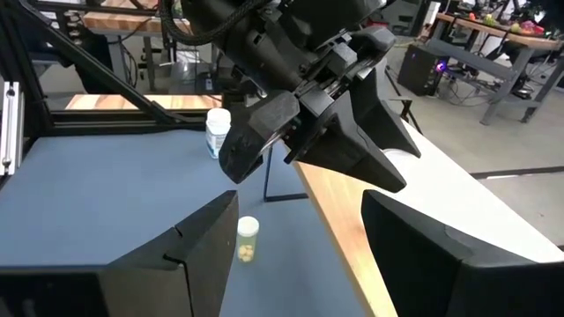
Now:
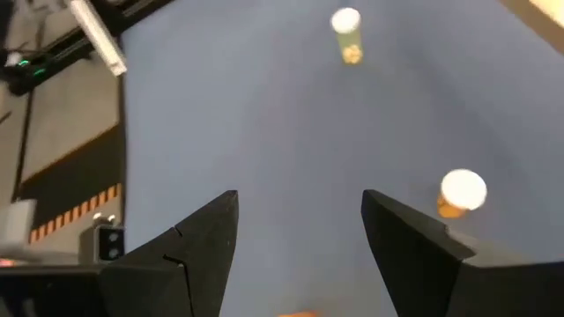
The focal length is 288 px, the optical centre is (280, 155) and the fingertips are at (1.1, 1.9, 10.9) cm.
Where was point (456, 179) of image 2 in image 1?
out of view
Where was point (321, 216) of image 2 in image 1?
out of view
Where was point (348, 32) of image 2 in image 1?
[247, 235]
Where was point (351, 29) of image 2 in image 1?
[250, 234]
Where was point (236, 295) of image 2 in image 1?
out of view
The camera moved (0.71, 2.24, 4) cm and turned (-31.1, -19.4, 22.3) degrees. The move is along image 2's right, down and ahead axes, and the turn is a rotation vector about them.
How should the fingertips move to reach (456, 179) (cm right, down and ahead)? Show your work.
Match in image 1: out of view, so can't triangulate
Depth ≈ 19.3 cm
Right of the camera = (x - centre x) * depth / focal length = (456 - 280) * 19.3 / 288 = 11.8 cm
Down from the camera = (y - centre y) * depth / focal length = (179 - 155) * 19.3 / 288 = 1.6 cm
Offset = (right, down, depth) - fingertips = (11.8, 1.6, 19.3) - (1.1, 1.9, 10.9) = (10.7, -0.3, 8.4) cm
Would closing now pinch that exact spot? no
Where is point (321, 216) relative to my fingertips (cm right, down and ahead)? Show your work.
Match in image 1: out of view, so can't triangulate
Depth ≈ 27.7 cm
Right of the camera = (x - centre x) * depth / focal length = (321 - 280) * 27.7 / 288 = 3.9 cm
Down from the camera = (y - centre y) * depth / focal length = (216 - 155) * 27.7 / 288 = 5.9 cm
Offset = (right, down, depth) - fingertips = (3.9, 5.9, 27.7) - (1.1, 1.9, 10.9) = (2.8, 4.0, 16.8) cm
Would closing now pinch that exact spot? no
